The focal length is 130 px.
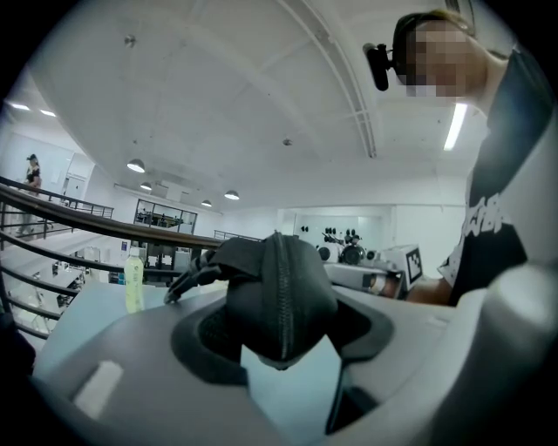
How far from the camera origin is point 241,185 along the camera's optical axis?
5521 mm

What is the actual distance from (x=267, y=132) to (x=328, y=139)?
1.540m

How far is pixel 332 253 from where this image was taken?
1539mm

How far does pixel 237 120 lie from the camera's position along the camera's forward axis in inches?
101.85

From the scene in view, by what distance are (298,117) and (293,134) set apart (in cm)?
51.6

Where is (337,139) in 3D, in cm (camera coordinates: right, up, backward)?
(135.8, 205.8, -279.6)

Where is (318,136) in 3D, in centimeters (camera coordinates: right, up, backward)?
(87.8, 213.2, -283.2)

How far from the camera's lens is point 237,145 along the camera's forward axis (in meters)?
3.385

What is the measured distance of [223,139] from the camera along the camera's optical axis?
3184mm

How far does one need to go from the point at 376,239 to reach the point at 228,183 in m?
6.279

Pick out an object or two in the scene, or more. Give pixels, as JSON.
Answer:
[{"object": "case", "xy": [279, 295]}, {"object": "dark strap", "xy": [187, 278]}]

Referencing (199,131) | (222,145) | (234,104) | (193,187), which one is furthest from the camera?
(193,187)

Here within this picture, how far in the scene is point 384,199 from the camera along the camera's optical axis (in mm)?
2619

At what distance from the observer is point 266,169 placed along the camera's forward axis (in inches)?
174.51

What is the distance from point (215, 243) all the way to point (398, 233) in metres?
3.339

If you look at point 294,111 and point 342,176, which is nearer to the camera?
point 294,111

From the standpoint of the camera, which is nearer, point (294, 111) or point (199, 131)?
point (294, 111)

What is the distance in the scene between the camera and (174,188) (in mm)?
4809
